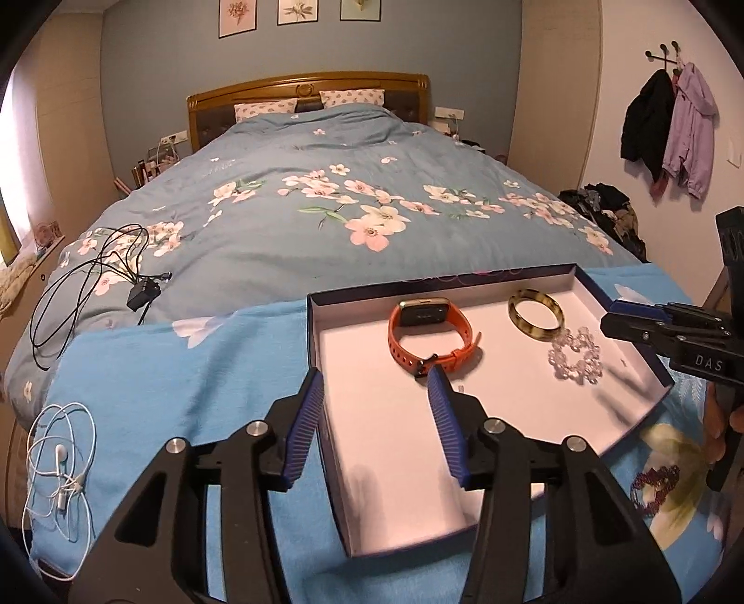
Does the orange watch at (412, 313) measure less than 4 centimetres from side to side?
No

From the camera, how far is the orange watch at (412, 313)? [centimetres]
It's about 22.6 centimetres away.

